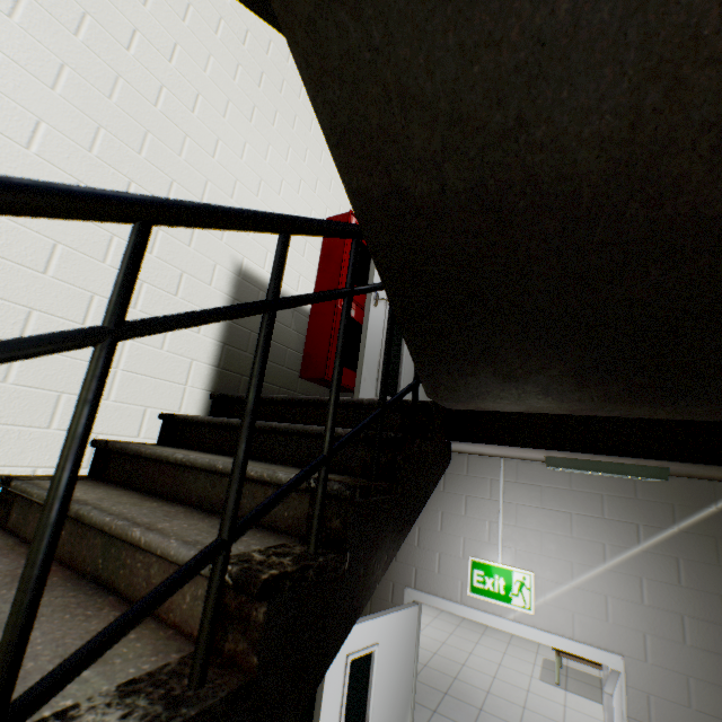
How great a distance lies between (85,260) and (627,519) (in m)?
3.69

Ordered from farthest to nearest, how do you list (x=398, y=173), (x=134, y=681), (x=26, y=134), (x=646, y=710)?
1. (x=646, y=710)
2. (x=26, y=134)
3. (x=398, y=173)
4. (x=134, y=681)

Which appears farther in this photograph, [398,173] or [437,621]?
[437,621]

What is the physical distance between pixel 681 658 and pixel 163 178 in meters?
4.29

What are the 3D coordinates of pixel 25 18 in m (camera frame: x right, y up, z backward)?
(-1.47, 1.50, -1.59)

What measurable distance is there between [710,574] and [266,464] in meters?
2.87

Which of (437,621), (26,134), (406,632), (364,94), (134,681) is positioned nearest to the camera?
(134,681)

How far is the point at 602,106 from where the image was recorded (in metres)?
0.70

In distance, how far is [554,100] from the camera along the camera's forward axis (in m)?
0.72

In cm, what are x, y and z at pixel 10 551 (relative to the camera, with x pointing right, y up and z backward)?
(-112, -61, -116)

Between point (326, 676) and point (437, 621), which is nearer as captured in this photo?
point (326, 676)

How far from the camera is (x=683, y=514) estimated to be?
242 cm

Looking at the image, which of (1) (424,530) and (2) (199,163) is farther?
(1) (424,530)

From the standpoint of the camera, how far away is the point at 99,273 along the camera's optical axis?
71.4 inches

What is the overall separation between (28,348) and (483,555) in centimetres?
327

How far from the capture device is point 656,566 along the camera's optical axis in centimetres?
241

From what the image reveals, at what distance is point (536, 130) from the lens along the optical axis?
2.50 ft

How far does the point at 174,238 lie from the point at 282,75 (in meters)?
1.91

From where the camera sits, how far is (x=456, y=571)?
9.83 ft

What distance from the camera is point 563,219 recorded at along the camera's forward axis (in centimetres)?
86

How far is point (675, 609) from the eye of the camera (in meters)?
2.31

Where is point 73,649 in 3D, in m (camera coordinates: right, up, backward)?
(-0.56, -0.57, -0.71)

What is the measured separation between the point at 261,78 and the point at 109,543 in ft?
10.6
